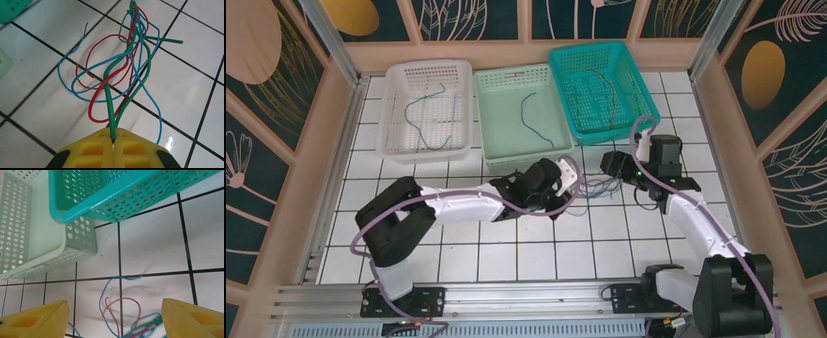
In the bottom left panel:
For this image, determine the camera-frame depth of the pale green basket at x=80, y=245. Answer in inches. I'd estimate 8.5 inches.
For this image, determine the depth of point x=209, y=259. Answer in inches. I'd estimate 6.4 inches.
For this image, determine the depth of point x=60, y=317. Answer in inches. I'd estimate 3.2 inches.
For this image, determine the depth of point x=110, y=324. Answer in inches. I'd estimate 8.4 inches.
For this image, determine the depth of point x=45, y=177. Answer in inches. I'd estimate 16.6 inches.
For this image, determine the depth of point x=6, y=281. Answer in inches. I'd estimate 16.9 inches.
